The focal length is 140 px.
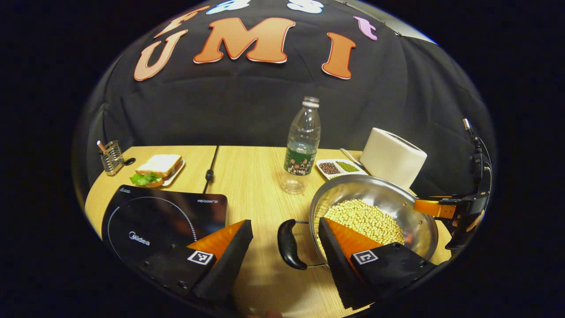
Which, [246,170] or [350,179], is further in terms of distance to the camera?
[246,170]

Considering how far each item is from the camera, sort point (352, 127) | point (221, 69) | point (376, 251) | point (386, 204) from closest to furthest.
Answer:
point (376, 251)
point (386, 204)
point (221, 69)
point (352, 127)

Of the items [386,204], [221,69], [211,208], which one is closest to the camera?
[211,208]

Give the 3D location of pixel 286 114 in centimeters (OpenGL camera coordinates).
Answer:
(1.8, 20.9, -53.0)

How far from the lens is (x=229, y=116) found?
1.561 feet

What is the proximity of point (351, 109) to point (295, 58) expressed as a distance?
0.372 metres

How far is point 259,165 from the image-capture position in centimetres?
44.3

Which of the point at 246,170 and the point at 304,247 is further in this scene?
the point at 246,170

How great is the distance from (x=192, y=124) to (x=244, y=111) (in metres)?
0.212

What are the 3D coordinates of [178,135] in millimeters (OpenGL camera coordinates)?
(-412, 113, -447)

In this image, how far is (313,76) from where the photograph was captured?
1.462 feet

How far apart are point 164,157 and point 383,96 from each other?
1016mm

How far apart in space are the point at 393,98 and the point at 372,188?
0.722 metres

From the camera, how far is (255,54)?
34.5cm

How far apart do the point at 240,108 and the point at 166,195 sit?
40.7 cm

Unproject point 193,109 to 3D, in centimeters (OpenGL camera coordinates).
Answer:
(-32.2, 21.0, -40.9)

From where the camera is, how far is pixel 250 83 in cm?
41.7

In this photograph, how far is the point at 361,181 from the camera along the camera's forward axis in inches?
11.30

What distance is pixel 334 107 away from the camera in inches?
21.67

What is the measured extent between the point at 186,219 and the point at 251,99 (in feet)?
1.511

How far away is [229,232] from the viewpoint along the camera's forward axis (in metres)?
0.104

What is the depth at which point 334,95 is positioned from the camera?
51.6cm

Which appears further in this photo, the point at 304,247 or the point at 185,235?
the point at 304,247
